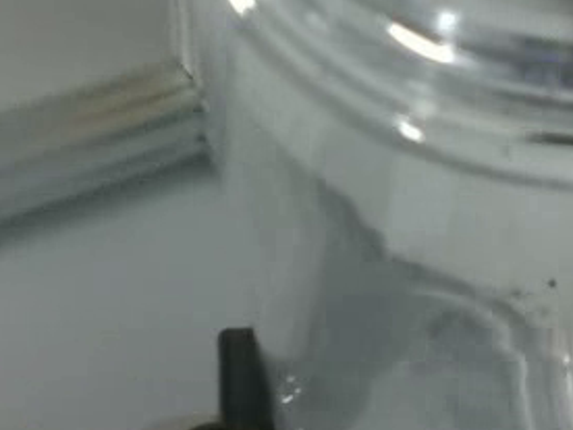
Can you tell how far the spot at pixel (113, 225) is from the camera? Use cm.
94.3
Find the real distance, not the image one, between the spot at pixel (92, 242) and the spot at pixel (181, 113). Use cm.
12.6
For this image, determine the depth of the spot at pixel (181, 113). Use cm.
97.4
depth from camera for the spot at pixel (61, 148)
Use cm.
94.1
Say the depth of the spot at pixel (48, 347). Use cm.
85.6
What's the distance from my viewpoint to the spot at pixel (162, 140)? Use cm.
97.7
Please determine whether the spot at pixel (92, 242) is closer to the camera than the spot at pixel (73, 44). Answer yes or no.
yes
